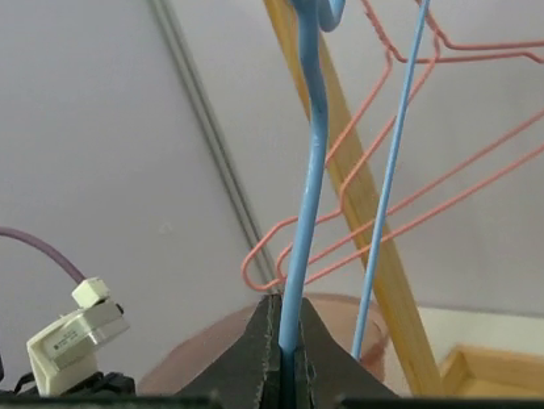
which nearer pixel <214, 309> or pixel <452, 130>: pixel <452, 130>
depth margin pixel <174, 113> over pixel <429, 201>: 21.9 cm
measured depth of pixel <439, 292>: 89.9 cm
lens-to-pixel <53, 51> distance: 89.1 cm
estimated depth of pixel <521, 284>: 78.3 cm
Distance (pixel <174, 113>, pixel <439, 292>): 61.5 cm
